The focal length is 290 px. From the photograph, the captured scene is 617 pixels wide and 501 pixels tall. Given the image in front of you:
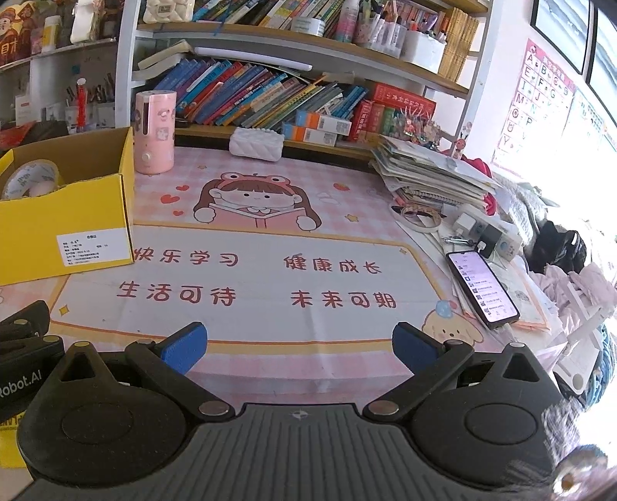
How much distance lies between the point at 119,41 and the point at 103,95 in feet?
0.980

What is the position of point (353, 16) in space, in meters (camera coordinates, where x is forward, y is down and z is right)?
(0.537, -0.614, 0.138)

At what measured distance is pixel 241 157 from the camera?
2.158 feet

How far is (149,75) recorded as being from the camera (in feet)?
1.873

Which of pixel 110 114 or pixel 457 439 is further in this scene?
pixel 110 114

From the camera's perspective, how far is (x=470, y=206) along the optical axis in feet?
1.838

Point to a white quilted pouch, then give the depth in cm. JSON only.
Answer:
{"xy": [256, 143], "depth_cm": 62.5}

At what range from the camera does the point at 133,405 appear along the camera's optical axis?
51 mm

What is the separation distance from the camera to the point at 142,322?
0.835 ft

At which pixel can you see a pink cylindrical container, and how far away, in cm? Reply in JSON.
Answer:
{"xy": [155, 133], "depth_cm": 46.4}

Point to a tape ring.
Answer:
[418,219]

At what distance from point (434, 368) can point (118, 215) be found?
0.316 m

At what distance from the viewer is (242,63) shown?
0.639m

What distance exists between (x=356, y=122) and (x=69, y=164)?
720 millimetres

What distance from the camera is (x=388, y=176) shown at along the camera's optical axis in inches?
24.25

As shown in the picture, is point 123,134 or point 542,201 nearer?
point 123,134

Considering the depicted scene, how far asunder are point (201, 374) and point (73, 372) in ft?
0.605

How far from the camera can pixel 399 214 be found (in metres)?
0.574

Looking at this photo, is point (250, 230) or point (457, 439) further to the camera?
point (250, 230)

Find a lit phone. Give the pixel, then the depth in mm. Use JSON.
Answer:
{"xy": [481, 289], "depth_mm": 390}

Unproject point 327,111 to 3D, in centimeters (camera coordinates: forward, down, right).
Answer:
(73.5, -40.8, 8.0)
